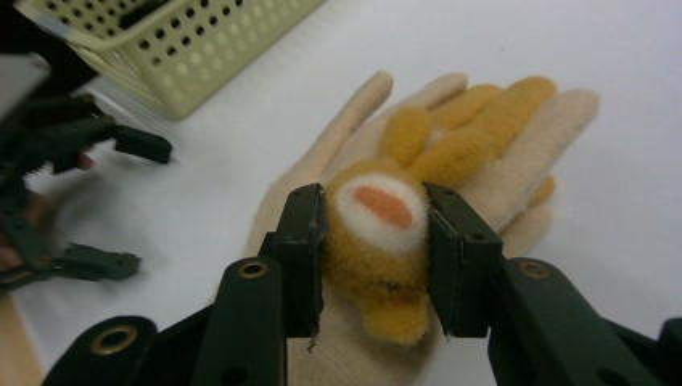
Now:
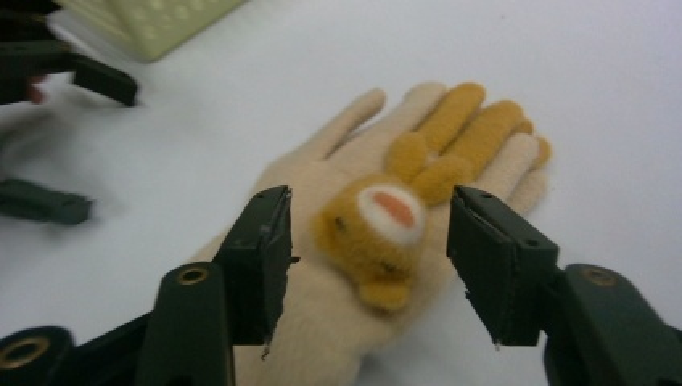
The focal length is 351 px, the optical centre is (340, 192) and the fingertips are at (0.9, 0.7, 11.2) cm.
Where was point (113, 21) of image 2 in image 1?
[147, 90]
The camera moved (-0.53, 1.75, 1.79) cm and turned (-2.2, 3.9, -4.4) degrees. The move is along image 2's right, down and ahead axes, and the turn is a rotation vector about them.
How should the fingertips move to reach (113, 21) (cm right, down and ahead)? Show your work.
In image 1: (147, 90)
Lens distortion: small
With the camera's turn undone = (147, 90) rotated by (2.2, -3.9, 4.4) degrees = (121, 54)
Shift in y = 54 - 21 = 33 px
Pixels from centre = 54 - 192 = -138 px
Depth = (focal length * move down - pixels from centre * move ahead) / shift = (351 * 1.75 - (-138) * 1.79) / 33 = (614.25 - (-247.02)) / 33 = 861.27 / 33 = 26.1 cm
Right of the camera ~ -17.1 cm
Down from the camera ~ -12.9 cm
Offset = (right, down, depth) - fingertips = (-17.1, -12.9, 26.1) - (0.9, 0.7, 11.2) = (-18.0, -13.6, 14.9) cm
Between the fingers? no
